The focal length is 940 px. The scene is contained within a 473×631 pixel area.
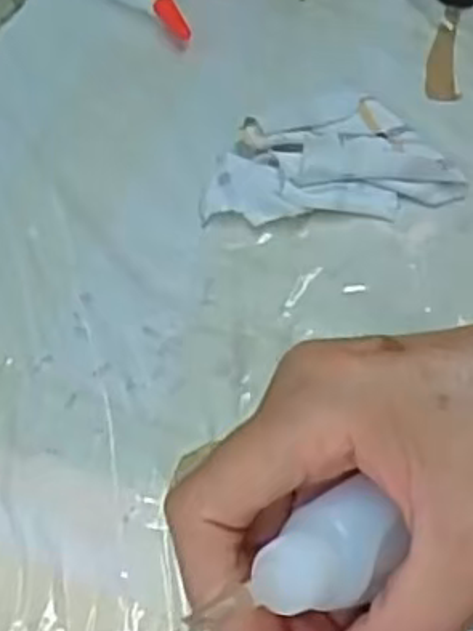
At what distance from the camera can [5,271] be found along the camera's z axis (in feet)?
1.295

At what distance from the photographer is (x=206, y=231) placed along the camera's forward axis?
401 millimetres

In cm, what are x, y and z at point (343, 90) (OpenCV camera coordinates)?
(5.0, -10.4, 43.6)

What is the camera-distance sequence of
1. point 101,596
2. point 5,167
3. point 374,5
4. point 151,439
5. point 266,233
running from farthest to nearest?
point 374,5
point 5,167
point 266,233
point 151,439
point 101,596

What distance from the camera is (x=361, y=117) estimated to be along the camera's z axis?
42.2 centimetres

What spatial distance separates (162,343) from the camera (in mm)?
368

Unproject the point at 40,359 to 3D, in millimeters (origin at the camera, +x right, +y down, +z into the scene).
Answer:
(-74, 17, 365)

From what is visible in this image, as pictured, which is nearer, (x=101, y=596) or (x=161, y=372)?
(x=101, y=596)

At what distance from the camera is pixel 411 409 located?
0.213 metres

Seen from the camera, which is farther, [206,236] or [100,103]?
[100,103]

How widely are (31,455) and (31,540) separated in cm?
3.3

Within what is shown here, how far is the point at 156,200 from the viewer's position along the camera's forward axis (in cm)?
41.7

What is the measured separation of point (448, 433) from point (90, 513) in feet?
0.499

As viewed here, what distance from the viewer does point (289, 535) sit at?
0.207 meters

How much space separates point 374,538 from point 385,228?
0.681ft

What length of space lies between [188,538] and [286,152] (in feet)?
0.772

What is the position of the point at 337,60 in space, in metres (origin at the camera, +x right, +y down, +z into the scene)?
(0.050, -0.125, 0.460)

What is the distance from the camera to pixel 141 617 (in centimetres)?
29.8

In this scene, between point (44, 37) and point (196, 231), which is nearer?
point (196, 231)

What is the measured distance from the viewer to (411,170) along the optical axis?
0.405 metres

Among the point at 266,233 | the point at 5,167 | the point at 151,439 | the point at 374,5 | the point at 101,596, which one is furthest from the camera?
the point at 374,5

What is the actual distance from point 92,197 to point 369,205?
0.401 feet

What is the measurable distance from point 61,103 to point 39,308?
0.134 metres
